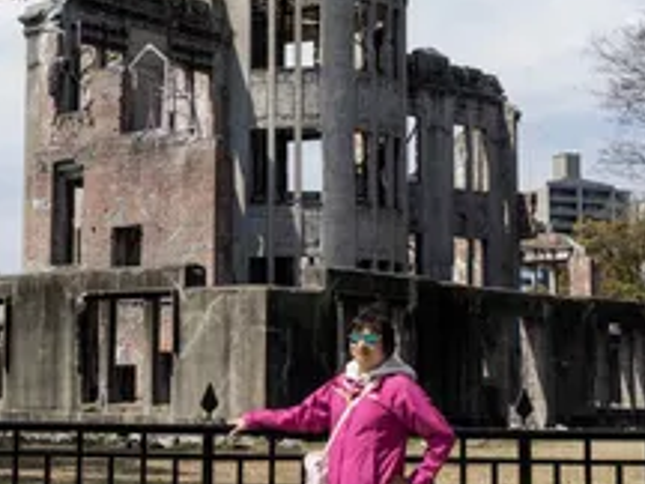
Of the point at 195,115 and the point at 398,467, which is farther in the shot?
the point at 195,115

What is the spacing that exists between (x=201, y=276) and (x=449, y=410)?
16.8 ft

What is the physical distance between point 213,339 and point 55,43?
17823mm

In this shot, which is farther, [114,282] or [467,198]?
[467,198]

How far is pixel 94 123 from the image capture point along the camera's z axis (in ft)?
115

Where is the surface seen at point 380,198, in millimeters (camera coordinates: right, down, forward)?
(1627, -1254, 39913)

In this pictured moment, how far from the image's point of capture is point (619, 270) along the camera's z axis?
6135 centimetres

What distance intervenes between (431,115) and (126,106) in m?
13.1

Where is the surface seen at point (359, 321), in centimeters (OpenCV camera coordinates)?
(17, 37, 659)

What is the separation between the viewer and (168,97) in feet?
130

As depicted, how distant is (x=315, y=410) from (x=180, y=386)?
14931 millimetres

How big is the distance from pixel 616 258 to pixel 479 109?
16754 mm

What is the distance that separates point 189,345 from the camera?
69.5ft

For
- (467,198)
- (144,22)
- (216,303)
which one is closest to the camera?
(216,303)

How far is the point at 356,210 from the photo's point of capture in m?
38.9

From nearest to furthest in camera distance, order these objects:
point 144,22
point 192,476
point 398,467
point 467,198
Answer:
point 398,467 < point 192,476 < point 144,22 < point 467,198

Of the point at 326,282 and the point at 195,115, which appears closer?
the point at 326,282

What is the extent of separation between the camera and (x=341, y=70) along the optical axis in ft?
129

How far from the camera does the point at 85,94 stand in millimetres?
35585

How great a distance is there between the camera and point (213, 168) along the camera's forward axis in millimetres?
31951

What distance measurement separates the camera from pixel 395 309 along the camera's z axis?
23495 mm

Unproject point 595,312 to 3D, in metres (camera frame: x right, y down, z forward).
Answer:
(5.53, 1.42, 29.11)

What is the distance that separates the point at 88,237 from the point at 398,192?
10.3 m
